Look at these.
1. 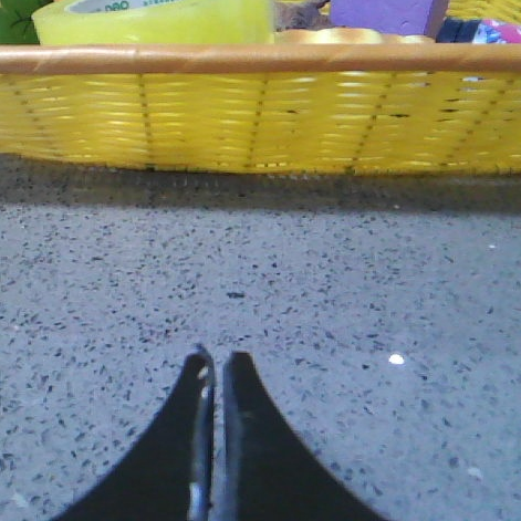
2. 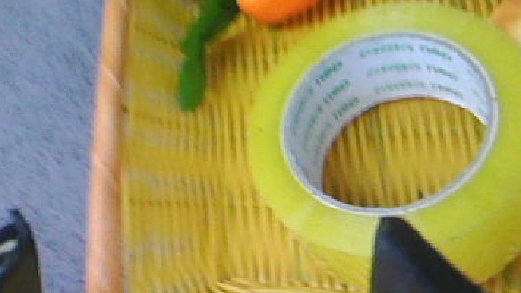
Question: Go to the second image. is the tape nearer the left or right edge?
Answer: Right.

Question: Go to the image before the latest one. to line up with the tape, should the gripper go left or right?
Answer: Left.

